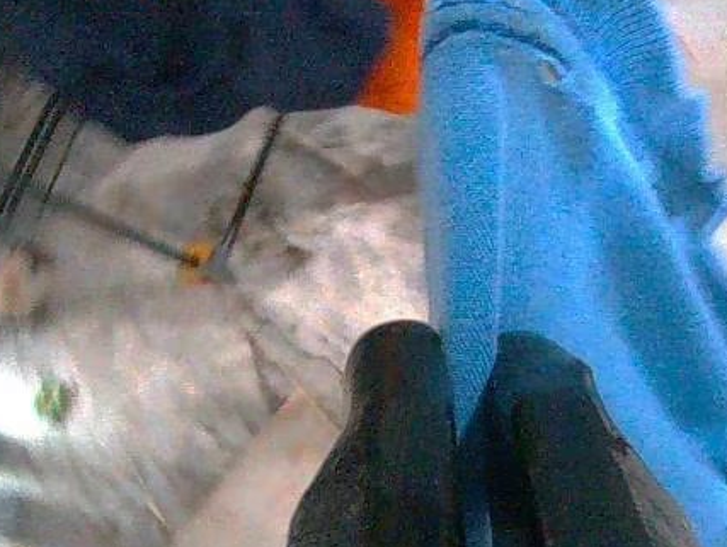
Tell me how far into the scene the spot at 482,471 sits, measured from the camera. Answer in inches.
approximately 3.3 in
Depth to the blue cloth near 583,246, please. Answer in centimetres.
approximately 11.8 cm
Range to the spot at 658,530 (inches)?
approximately 2.3 in
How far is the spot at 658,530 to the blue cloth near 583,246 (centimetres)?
approximately 6.6 cm
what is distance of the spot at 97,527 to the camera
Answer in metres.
approximately 1.095 m
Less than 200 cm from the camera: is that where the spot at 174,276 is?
yes
